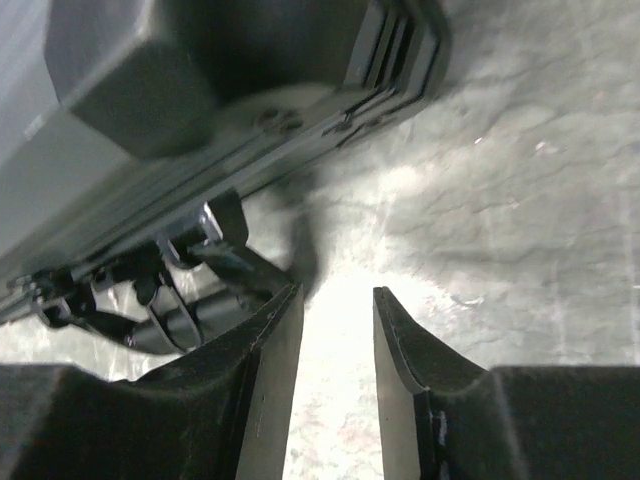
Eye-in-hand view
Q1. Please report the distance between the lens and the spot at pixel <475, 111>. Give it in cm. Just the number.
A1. 14.7

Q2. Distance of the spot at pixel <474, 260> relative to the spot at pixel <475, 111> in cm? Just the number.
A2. 5.4

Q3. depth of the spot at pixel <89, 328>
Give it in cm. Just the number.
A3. 24.6

